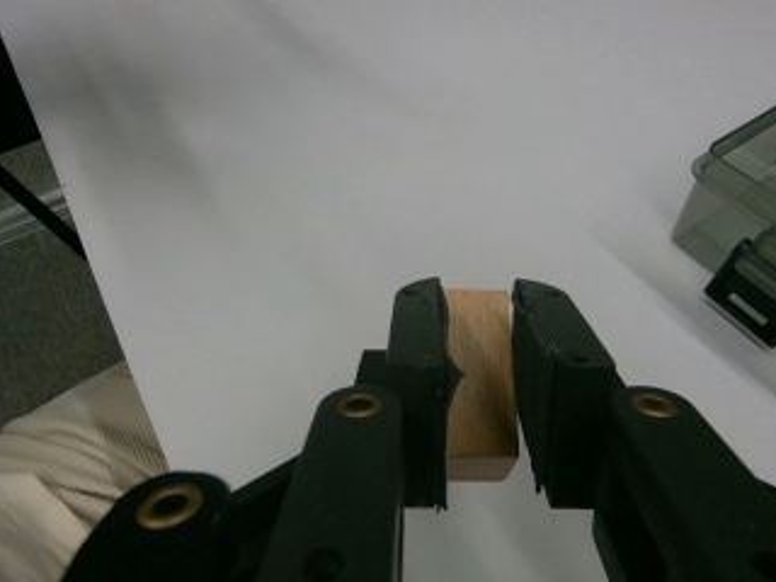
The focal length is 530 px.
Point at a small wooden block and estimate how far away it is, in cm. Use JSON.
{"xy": [478, 386], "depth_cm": 9.1}
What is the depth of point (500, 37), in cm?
27.6
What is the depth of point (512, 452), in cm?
8.7
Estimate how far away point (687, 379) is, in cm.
16.1
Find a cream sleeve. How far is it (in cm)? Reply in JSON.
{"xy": [35, 486], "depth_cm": 22.8}
